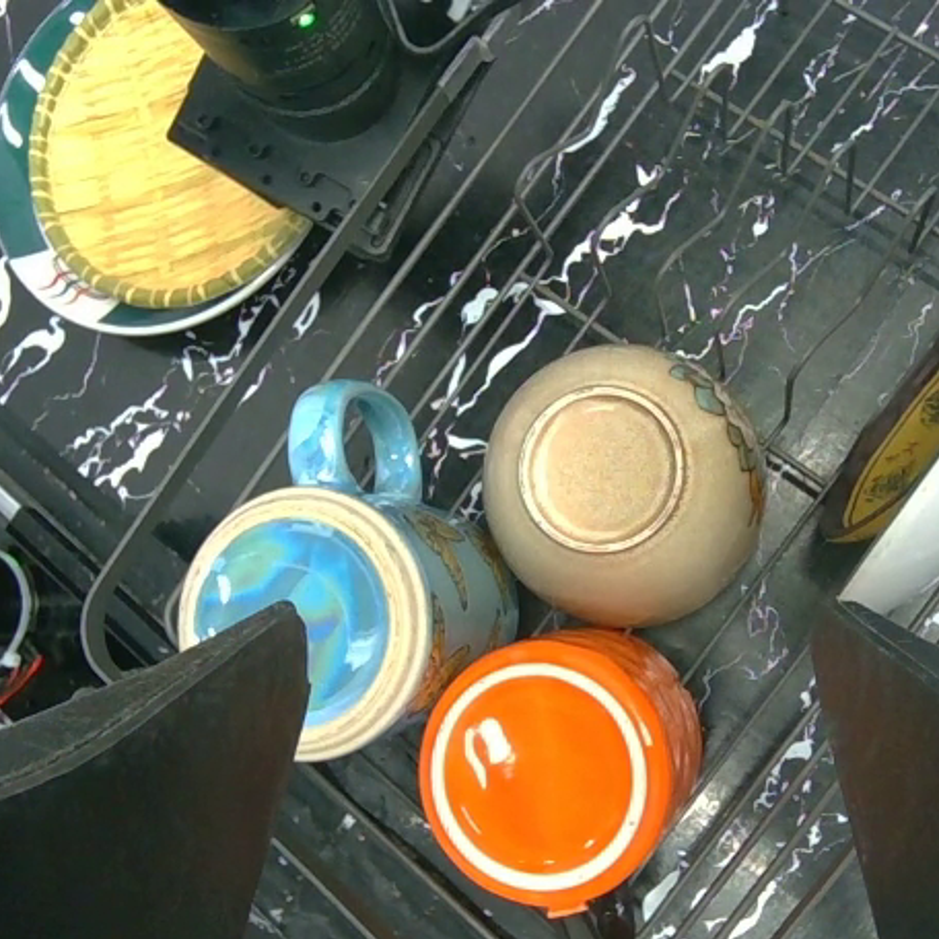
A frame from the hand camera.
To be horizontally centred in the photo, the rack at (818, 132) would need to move left.
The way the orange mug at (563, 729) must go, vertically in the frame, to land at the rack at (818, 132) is up.
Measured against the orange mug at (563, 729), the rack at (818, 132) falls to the right in the image.
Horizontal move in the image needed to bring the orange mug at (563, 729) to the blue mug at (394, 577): left.
